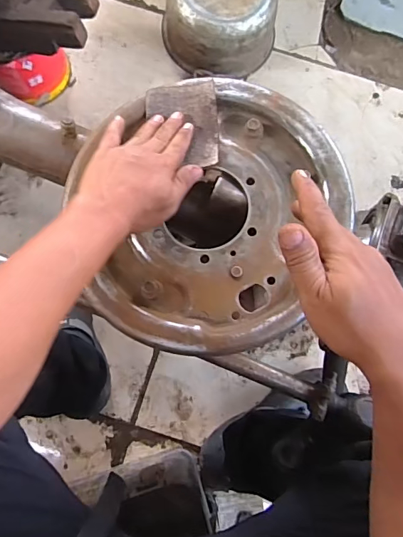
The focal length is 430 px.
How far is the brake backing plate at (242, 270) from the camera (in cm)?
45.2
